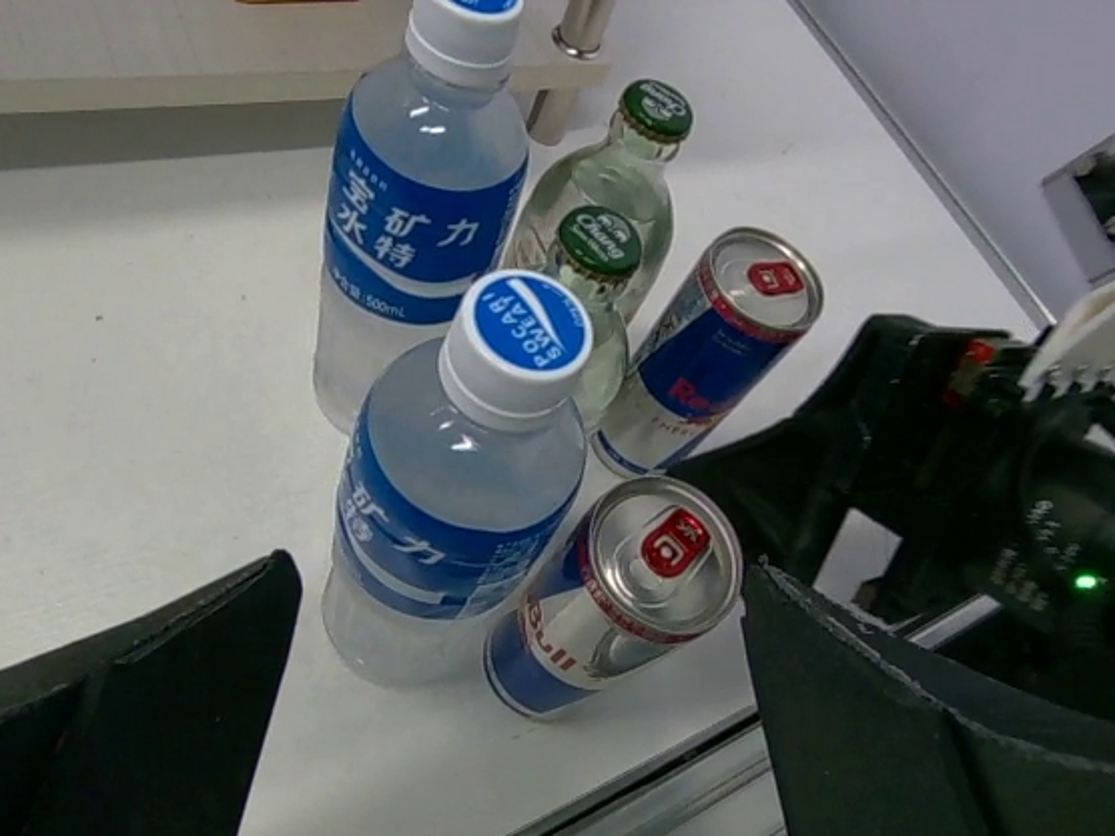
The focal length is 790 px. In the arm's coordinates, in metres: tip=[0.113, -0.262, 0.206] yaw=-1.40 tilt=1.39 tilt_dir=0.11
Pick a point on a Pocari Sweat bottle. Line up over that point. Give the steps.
Pocari Sweat bottle: pixel (434, 145)
Spot straight below the gripper: (369, 751)
Error right in the picture ~ -0.024 m, after correcting for the viewing angle (in raw pixels, the point is right of the landing spot)
Error up in the picture ~ 0.145 m
Picture right, in the arm's axes = (cos(yaw), sin(yaw)) = (cos(-1.40), sin(-1.40)) = (0.170, -0.985)
Picture up, in the arm's axes = (-sin(yaw), cos(yaw)) = (0.985, 0.170)
Move = error right * picture right + error up * picture up = -0.024 * (0.170, -0.985) + 0.145 * (0.985, 0.170) = (0.139, 0.048) m
New position = tip + move = (0.113, -0.262) + (0.139, 0.048) = (0.252, -0.214) m
Distance to move = sqrt(0.139**2 + 0.048**2) = 0.147 m
Lined up to begin with (within 0.02 m)? 0.147 >= 0.02, so no
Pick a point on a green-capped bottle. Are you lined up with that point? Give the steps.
Green-capped bottle: pixel (616, 175)
Spot straight below the gripper: (369, 751)
Error right in the picture ~ 0.048 m
Error up in the picture ~ 0.192 m
Picture right, in the arm's axes = (cos(yaw), sin(yaw)) = (cos(-1.40), sin(-1.40)) = (0.170, -0.985)
Picture up, in the arm's axes = (-sin(yaw), cos(yaw)) = (0.985, 0.170)
Move = error right * picture right + error up * picture up = 0.048 * (0.170, -0.985) + 0.192 * (0.985, 0.170) = (0.197, -0.015) m
New position = tip + move = (0.113, -0.262) + (0.197, -0.015) = (0.310, -0.277) m
Distance to move = sqrt(0.197**2 + (-0.015)**2) = 0.198 m
Lined up (within 0.02 m)? 0.198 >= 0.02, so no
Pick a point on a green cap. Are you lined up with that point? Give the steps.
Green cap: pixel (656, 109)
Spot straight below the gripper: (369, 751)
Error right in the picture ~ 0.052 m
Error up in the picture ~ 0.195 m
Picture right, in the arm's axes = (cos(yaw), sin(yaw)) = (cos(-1.40), sin(-1.40)) = (0.170, -0.985)
Picture up, in the arm's axes = (-sin(yaw), cos(yaw)) = (0.985, 0.170)
Move = error right * picture right + error up * picture up = 0.052 * (0.170, -0.985) + 0.195 * (0.985, 0.170) = (0.201, -0.018) m
New position = tip + move = (0.113, -0.262) + (0.201, -0.018) = (0.314, -0.280) m
Distance to move = sqrt(0.201**2 + (-0.018)**2) = 0.202 m
Lined up (within 0.02 m)? 0.202 >= 0.02, so no
